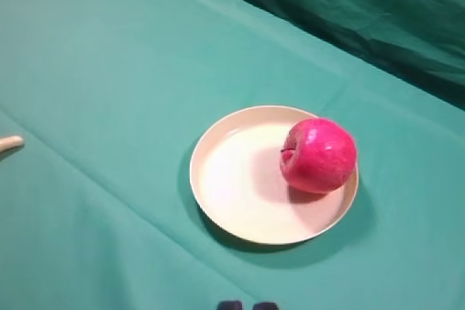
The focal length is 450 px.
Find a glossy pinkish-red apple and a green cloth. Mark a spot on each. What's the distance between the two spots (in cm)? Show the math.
Glossy pinkish-red apple: pixel (319, 150), depth ≈ 44.5 cm
Green cloth: pixel (411, 302), depth ≈ 44.4 cm
Difference in the image plane ≈ 17.3 cm
Depth difference = 44.5 - 44.4 = 0.1 cm
Straight-line distance = √(difference in the image plane² + depth difference²) = √(17.3² + 0.1²) = 17.3 cm
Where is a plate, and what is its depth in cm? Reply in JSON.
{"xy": [241, 191], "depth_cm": 50.5}
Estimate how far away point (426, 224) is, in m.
0.488
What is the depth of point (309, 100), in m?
0.578
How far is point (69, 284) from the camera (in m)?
0.452
